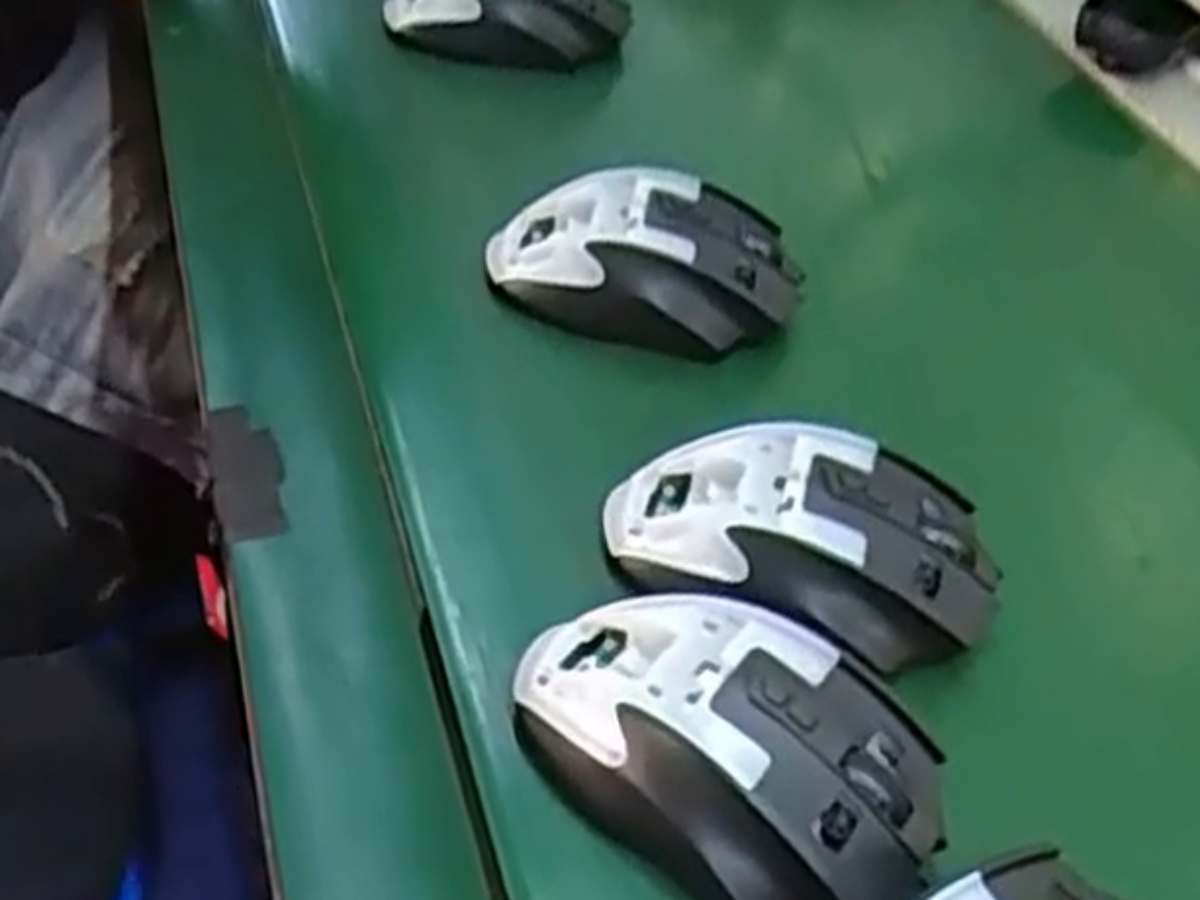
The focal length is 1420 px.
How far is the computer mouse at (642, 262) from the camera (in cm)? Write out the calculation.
Edges: (492, 234), (800, 299)
Actual span ≈ 11.9 cm
Span in the image = sqrt((800 - 492)^2 + (299 - 234)^2) = 315 px
Distance = focal length * actual span / span in the image = 1420 * 11.9 / 315 = 53.6 cm
